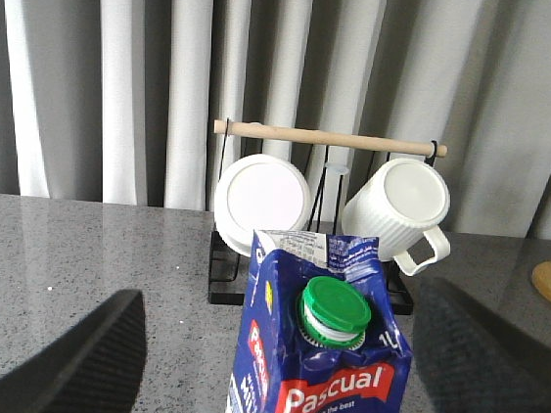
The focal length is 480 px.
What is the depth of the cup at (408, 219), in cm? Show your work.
Physical size ≈ 10.0 cm
Endpoints: (368, 182), (447, 255)
Size in pixels = sqrt((447 - 368)^2 + (255 - 182)^2) = 108 px
Depth = focal length * physical size / size in pixels = 480 * 10.0 / 108 = 44.4 cm
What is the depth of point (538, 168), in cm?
69.9
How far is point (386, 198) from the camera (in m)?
0.451
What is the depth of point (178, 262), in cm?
56.2
